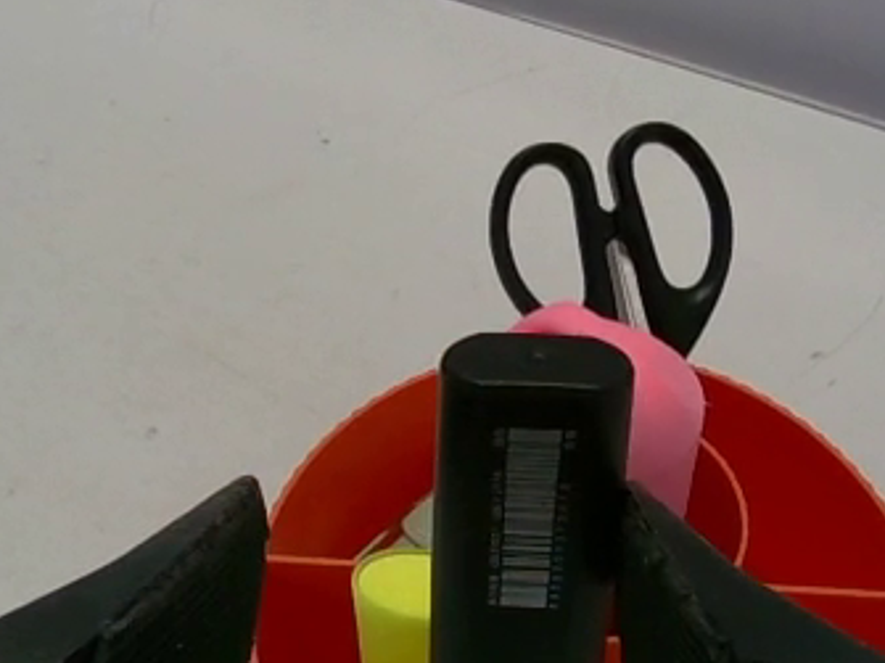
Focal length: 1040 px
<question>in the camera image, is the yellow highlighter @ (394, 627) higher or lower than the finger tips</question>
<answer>Lower</answer>
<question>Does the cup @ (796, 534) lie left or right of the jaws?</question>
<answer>right</answer>
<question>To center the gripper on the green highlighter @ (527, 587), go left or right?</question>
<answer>right</answer>
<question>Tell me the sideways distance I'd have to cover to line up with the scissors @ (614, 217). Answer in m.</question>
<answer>right: 0.041</answer>
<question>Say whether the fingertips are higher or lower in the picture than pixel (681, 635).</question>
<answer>Higher</answer>
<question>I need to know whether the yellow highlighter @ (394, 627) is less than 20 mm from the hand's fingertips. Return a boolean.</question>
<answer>False</answer>
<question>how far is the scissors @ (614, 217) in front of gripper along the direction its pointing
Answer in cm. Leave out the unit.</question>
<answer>12.3</answer>
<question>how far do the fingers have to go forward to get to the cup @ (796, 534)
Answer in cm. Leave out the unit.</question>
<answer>6.0</answer>
